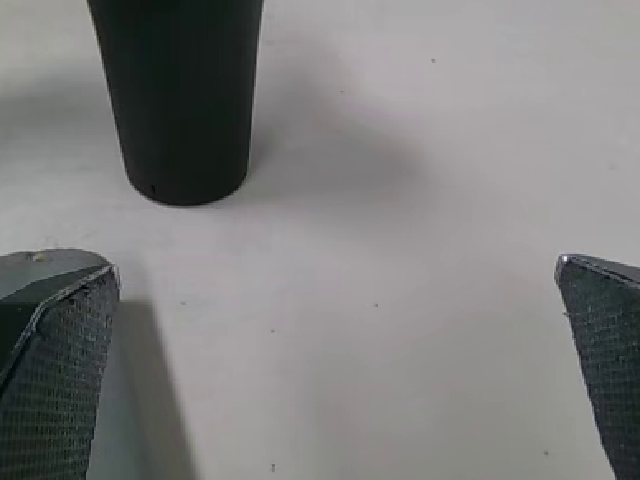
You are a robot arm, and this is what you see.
Prompt: Judging from the image, how far is pixel (x=37, y=159) from the cup at (x=175, y=51)? Roughly is fine. Tell me briefly.
Response: roughly 12 centimetres

Prompt: Camera-to-cup at (x=175, y=51) range? Roughly is fine. Tell me briefly.
Response: Looks like 25 centimetres.

Prompt: I need to know if pixel (x=37, y=159) is closer than 14 centimetres to the camera.
Response: no

Prompt: Am I right that pixel (x=4, y=165) is closer to the camera than pixel (x=279, y=340), or not?
Response: no

Prompt: Ranking pixel (x=152, y=149) and pixel (x=322, y=479) by distance from the camera, which comes out farther? Tell me briefly.
Response: It would be pixel (x=152, y=149).

Prompt: Find the real distance, not the image one, between pixel (x=4, y=165) and pixel (x=322, y=479). Roughly is fine. Tell me briefly.
Response: That's roughly 23 centimetres.

Prompt: Where along the depth axis is pixel (x=251, y=211), counting from the camera? Roughly is fine. Tell me briefly.
Response: 31 centimetres or so.

